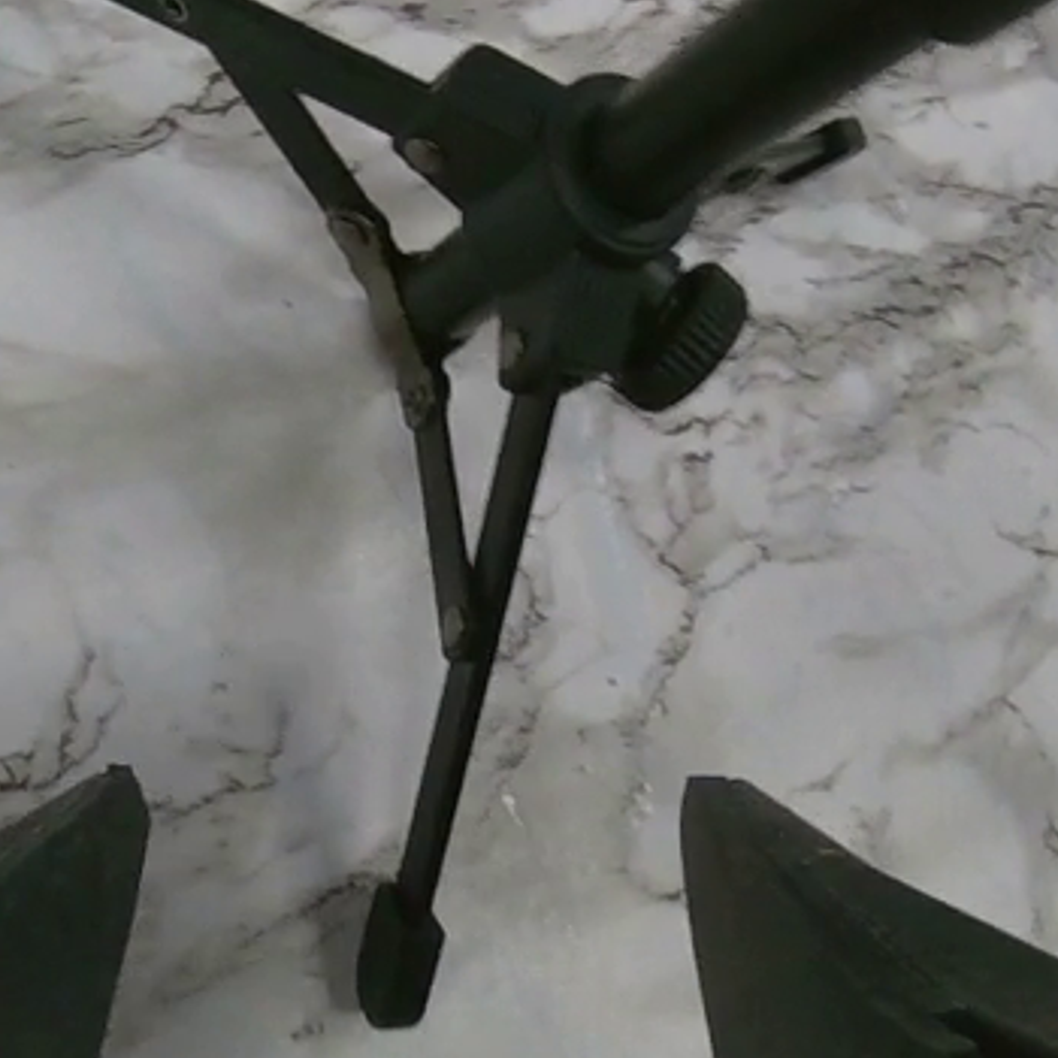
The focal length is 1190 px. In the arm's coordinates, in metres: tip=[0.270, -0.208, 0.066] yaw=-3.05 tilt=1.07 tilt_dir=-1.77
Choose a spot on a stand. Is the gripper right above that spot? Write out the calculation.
Stand: pixel (578, 179)
Where the gripper would land: (291, 809)
Offset right in the image ≈ 0.009 m
Offset up in the image ≈ 0.074 m
Image right, in the arm's axes = (cos(yaw), sin(yaw)) = (cos(-3.05), sin(-3.05)) = (-0.996, -0.091)
Image up, in the arm's axes = (-sin(yaw), cos(yaw)) = (0.091, -0.996)
Move = offset right × image right + offset up × image up = 0.009 × (-0.996, -0.091) + 0.074 × (0.091, -0.996) = (-0.002, -0.075) m
New position = tip + move = (0.270, -0.208) + (-0.002, -0.075) = (0.268, -0.283) m
Distance to move = √((-0.002)² + (-0.075)²) = 0.075 m
Lined up (within 0.02 m)? 0.075 ≥ 0.02, so no
